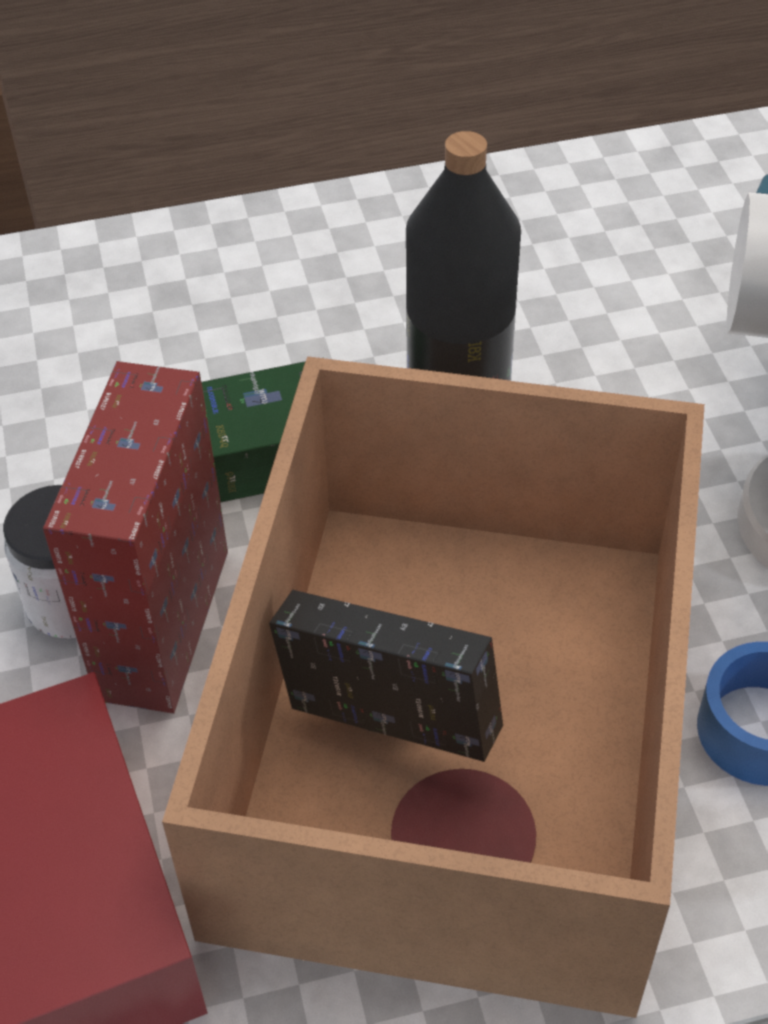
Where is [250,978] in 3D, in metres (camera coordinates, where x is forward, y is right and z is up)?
(1.000, -0.090, -0.313)

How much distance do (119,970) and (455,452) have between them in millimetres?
472

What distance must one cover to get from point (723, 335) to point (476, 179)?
403 mm

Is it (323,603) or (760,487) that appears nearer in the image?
(323,603)

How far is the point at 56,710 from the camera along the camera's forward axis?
102.9 cm

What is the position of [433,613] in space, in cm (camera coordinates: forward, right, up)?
(118.6, 3.9, -8.1)

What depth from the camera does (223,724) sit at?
3.153 ft

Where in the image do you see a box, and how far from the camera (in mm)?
(140, 534), 983 mm

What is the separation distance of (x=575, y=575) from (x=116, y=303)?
0.531 meters

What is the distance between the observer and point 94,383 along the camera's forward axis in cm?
136.1

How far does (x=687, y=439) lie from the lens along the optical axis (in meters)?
1.075

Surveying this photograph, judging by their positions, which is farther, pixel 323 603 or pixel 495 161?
pixel 495 161

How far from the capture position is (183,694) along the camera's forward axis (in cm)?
114.4

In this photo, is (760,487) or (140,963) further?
(760,487)

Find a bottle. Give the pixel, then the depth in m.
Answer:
(462,269), 1.105 m

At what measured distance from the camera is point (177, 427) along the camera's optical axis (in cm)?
103.5

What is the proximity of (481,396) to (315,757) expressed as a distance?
0.296 meters

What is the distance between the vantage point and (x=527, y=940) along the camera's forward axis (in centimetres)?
91.8

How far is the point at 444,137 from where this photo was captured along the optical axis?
2675 millimetres
